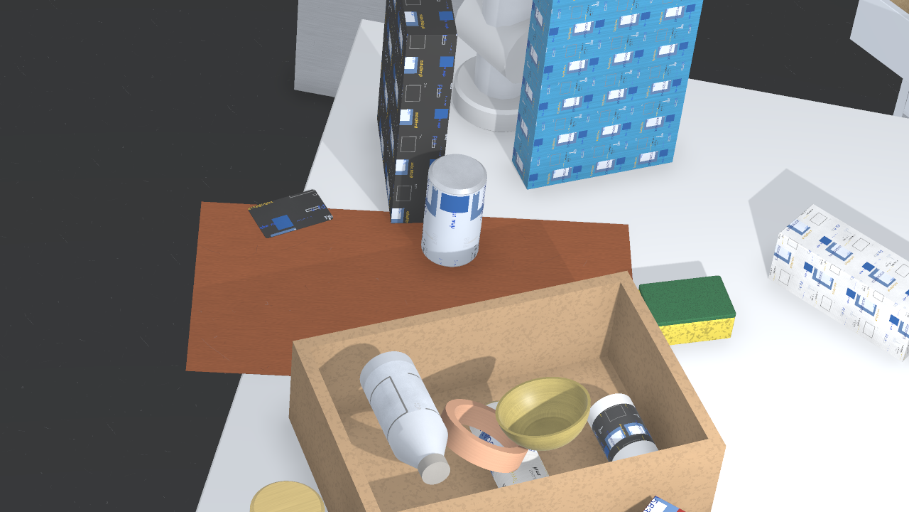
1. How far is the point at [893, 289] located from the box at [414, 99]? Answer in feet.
around 2 feet
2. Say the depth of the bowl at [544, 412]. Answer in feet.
around 9 feet
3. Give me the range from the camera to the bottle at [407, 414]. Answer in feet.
around 8 feet
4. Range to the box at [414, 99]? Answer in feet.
around 9 feet
